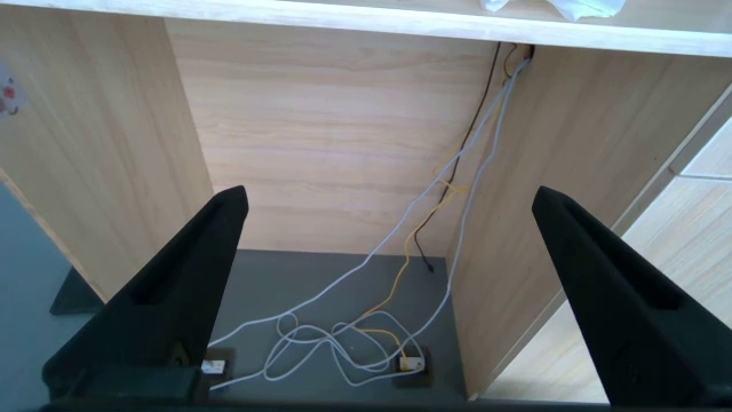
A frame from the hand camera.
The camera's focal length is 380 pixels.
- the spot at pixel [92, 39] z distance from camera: 0.61 meters
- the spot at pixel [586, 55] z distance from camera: 0.63 meters
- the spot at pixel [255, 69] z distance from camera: 0.88 meters
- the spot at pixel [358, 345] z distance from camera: 1.18 meters
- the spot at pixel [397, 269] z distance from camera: 1.33 meters
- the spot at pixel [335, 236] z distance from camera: 1.32 meters
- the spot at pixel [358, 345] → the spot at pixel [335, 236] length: 0.36 meters
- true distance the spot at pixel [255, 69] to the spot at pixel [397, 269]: 0.77 meters
